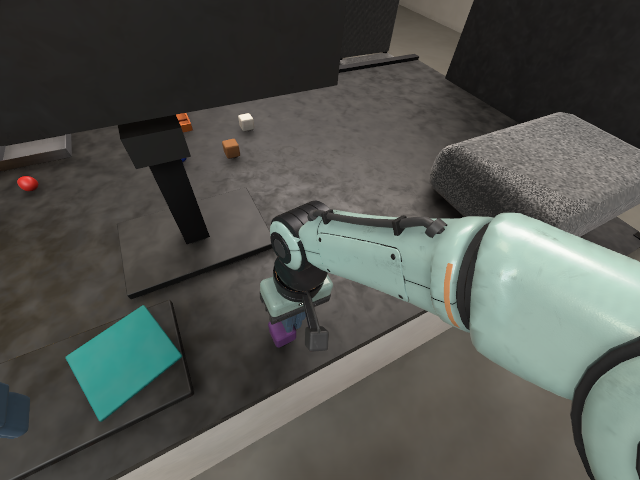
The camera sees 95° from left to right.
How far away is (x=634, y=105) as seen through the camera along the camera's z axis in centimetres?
80.3

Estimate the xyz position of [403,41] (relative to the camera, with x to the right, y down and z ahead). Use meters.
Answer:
(1.114, -2.648, 3.920)

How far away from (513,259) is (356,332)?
0.444 metres

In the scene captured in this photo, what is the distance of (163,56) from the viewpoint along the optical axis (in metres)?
0.357

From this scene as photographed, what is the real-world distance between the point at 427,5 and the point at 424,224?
5.972 meters

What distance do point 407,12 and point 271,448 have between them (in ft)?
19.788

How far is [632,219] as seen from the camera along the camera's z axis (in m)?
1.991

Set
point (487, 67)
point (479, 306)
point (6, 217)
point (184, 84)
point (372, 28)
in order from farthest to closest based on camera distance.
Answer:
1. point (372, 28)
2. point (487, 67)
3. point (6, 217)
4. point (184, 84)
5. point (479, 306)

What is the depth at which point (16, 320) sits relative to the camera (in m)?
0.527

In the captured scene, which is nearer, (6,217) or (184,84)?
(184,84)

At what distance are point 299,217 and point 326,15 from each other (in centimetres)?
31.0

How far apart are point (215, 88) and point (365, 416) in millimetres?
1236

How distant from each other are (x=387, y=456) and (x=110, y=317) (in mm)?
1075

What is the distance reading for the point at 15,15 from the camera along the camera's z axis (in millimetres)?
281

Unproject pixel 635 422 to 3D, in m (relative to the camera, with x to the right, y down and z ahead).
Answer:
(0.105, 0.061, 0.098)

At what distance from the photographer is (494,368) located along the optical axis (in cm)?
131.9

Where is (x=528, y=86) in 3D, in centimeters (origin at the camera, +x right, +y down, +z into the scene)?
(72.0, -53.0, 101.5)

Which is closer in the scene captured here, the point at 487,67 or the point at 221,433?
the point at 221,433

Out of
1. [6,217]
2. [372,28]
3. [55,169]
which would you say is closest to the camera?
[6,217]

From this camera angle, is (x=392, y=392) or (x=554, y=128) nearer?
(x=554, y=128)

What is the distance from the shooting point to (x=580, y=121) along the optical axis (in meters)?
0.824

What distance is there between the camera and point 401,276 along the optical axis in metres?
0.196

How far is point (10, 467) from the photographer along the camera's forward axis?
389 mm
